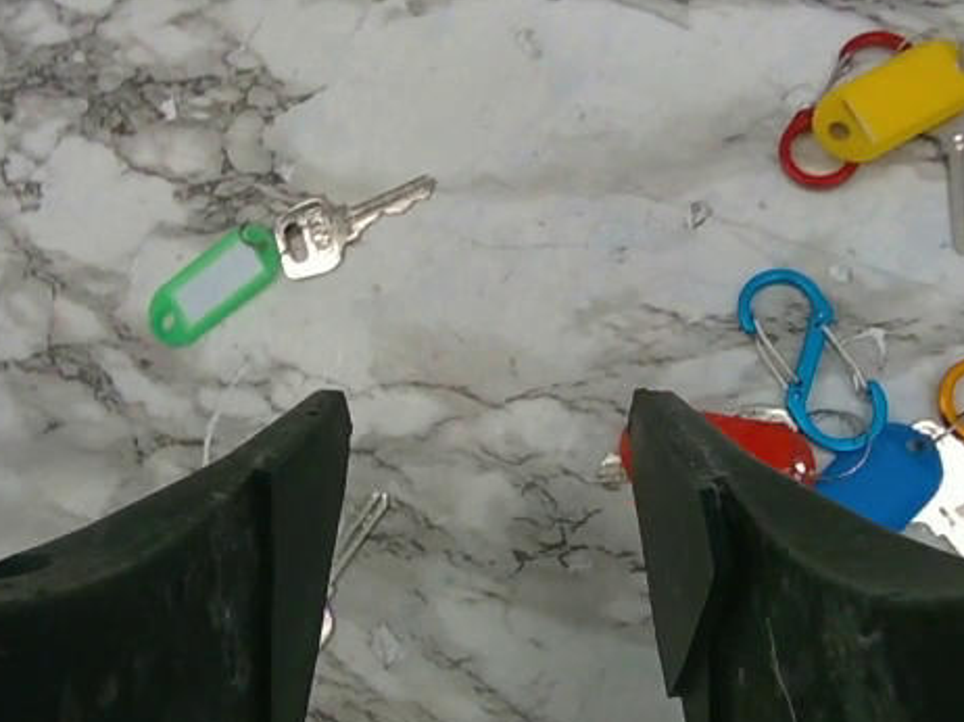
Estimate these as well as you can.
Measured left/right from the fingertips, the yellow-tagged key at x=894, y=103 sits 4.2 in right.
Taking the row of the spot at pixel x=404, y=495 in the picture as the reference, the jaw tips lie above it.
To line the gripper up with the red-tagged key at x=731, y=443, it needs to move 1.4 in right.
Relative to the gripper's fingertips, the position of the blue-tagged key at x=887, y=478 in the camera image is lower.
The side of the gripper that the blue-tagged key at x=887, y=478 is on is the right.
